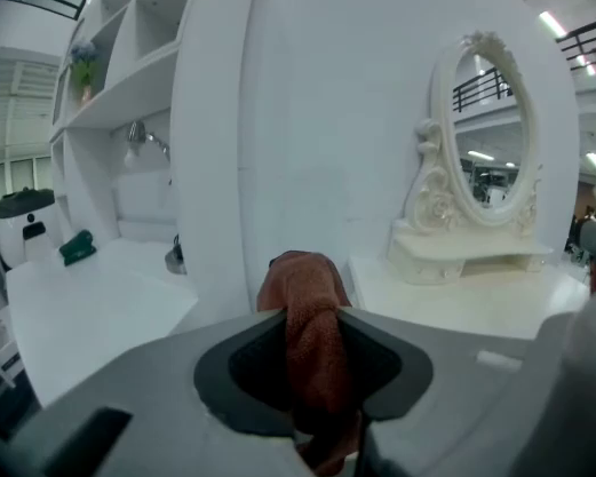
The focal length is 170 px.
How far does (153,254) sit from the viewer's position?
530mm

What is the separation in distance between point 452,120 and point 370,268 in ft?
1.62

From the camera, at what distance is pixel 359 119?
15.34 inches

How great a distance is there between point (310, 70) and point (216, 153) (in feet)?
1.14

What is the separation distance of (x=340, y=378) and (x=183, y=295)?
404 millimetres

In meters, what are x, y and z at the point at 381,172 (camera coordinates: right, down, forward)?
(0.236, -0.188, 0.434)

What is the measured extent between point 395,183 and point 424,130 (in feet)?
0.57

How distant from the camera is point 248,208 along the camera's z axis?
20.56 inches

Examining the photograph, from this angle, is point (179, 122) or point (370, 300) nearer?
point (179, 122)

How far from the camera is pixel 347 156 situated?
0.43 metres

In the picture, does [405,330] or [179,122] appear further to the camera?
[179,122]

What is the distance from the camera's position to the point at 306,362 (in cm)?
8.8

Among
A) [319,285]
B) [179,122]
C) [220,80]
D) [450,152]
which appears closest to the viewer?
[319,285]

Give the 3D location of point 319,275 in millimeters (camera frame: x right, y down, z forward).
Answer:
(14, 25, 115)

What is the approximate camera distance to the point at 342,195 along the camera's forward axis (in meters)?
0.47

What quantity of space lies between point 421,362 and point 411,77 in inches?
25.02

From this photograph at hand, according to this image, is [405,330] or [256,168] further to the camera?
[256,168]

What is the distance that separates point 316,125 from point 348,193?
214 mm

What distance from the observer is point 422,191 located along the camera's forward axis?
395 mm

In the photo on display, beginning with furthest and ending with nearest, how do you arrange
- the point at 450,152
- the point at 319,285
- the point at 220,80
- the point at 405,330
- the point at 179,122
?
1. the point at 450,152
2. the point at 220,80
3. the point at 179,122
4. the point at 319,285
5. the point at 405,330

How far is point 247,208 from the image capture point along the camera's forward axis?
1.714 ft

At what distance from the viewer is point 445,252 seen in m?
0.35

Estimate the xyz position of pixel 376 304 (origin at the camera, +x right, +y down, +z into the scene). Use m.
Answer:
(0.167, 0.146, 0.339)
